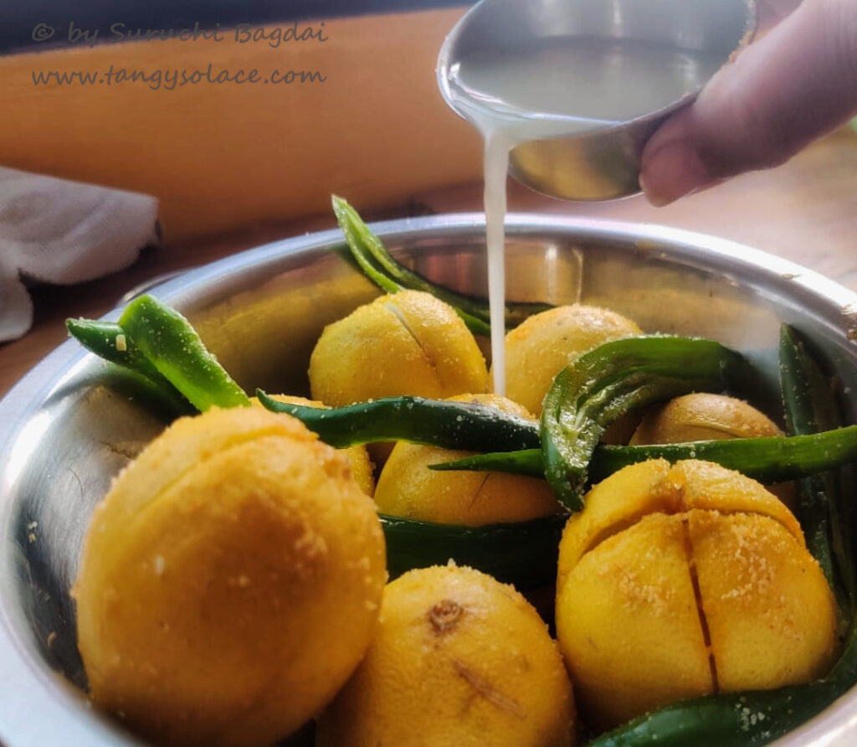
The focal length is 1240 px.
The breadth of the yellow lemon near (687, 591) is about 1.7 inches.
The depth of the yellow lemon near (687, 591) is 7.6 inches.
